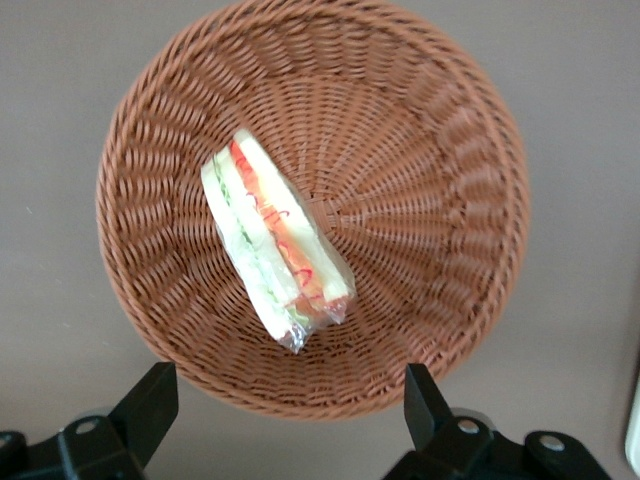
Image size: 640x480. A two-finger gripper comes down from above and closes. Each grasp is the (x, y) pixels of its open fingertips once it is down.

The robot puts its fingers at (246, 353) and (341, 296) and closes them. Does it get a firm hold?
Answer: No

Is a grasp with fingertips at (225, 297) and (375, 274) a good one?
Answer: Yes

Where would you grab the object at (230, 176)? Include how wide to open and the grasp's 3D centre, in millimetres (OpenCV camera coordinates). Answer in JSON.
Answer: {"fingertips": [[230, 312], [332, 203]], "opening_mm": 87, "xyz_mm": [-24, 8, 223]}

